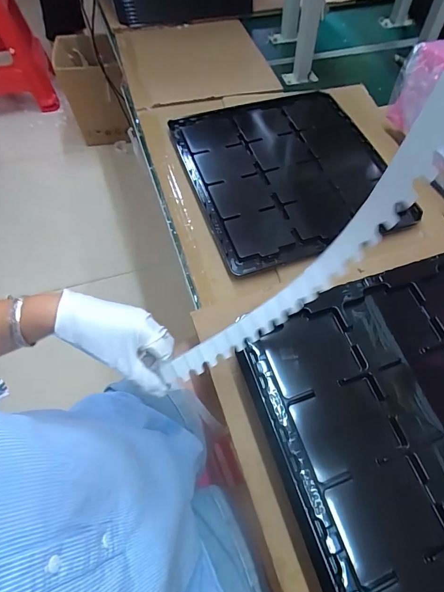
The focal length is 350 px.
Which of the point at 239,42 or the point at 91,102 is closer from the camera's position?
the point at 239,42

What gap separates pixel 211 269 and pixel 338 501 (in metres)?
0.351

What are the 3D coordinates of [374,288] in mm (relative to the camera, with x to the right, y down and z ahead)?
(183, -7, 393)

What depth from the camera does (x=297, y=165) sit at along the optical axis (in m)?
0.603

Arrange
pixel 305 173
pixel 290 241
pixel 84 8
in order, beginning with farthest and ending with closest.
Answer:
pixel 84 8
pixel 305 173
pixel 290 241

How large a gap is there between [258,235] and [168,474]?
0.360 m

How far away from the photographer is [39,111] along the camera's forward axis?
1.821m

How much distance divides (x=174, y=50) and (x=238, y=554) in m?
1.034

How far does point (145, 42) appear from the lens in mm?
879

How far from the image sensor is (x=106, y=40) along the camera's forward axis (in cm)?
143.2

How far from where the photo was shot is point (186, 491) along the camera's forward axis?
0.442 meters

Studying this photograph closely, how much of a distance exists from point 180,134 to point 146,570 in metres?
0.654

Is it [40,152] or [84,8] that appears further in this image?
[40,152]

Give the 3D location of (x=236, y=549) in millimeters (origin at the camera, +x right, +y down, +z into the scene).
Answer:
(23, 338, 441)

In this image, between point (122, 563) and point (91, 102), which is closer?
point (122, 563)

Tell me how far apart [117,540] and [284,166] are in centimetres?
57.8

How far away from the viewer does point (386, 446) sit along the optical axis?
0.322 meters

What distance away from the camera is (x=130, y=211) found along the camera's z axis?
1831 mm

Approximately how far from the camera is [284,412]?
32.9 cm

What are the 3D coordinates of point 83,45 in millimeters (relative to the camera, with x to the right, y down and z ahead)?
(-554, -1025, 1560)

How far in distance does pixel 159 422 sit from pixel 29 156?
177.4 cm

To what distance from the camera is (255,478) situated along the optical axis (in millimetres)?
379

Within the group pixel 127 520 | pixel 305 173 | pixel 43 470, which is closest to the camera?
pixel 43 470
